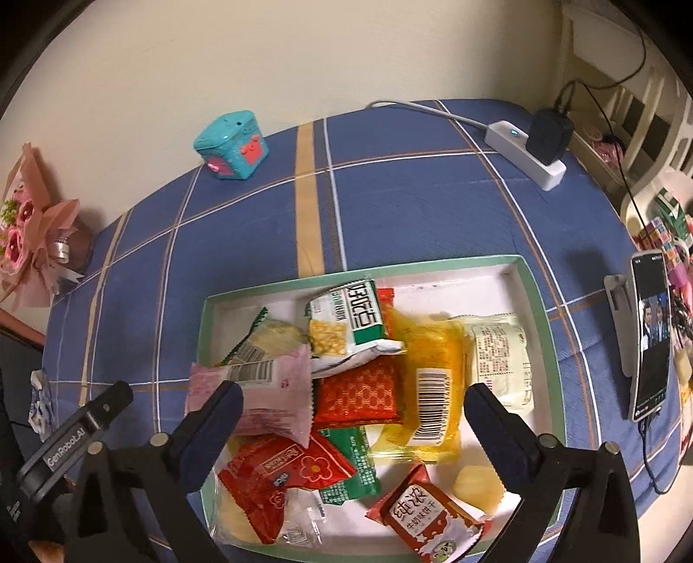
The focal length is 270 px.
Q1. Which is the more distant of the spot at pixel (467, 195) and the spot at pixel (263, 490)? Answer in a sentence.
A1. Checking the spot at pixel (467, 195) against the spot at pixel (263, 490), the farther from the camera turns out to be the spot at pixel (467, 195).

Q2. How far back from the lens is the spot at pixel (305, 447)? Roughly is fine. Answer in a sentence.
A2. In this image, the depth of the spot at pixel (305, 447) is roughly 14 cm.

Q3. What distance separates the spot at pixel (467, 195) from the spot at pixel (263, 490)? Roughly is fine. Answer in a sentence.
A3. The distance separating the spot at pixel (467, 195) and the spot at pixel (263, 490) is roughly 32 cm.

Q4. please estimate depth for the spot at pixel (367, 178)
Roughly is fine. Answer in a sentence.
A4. From the lens, the spot at pixel (367, 178) is about 28 cm away.

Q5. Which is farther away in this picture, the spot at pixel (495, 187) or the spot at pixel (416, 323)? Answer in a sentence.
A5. Depth comparison of the spot at pixel (495, 187) and the spot at pixel (416, 323): the farther is the spot at pixel (495, 187).

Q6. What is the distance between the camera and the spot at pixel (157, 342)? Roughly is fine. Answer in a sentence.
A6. The photo places the spot at pixel (157, 342) at a depth of 26 cm.

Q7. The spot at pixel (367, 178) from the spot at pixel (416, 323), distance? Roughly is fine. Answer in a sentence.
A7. The actual distance between the spot at pixel (367, 178) and the spot at pixel (416, 323) is close to 20 cm.

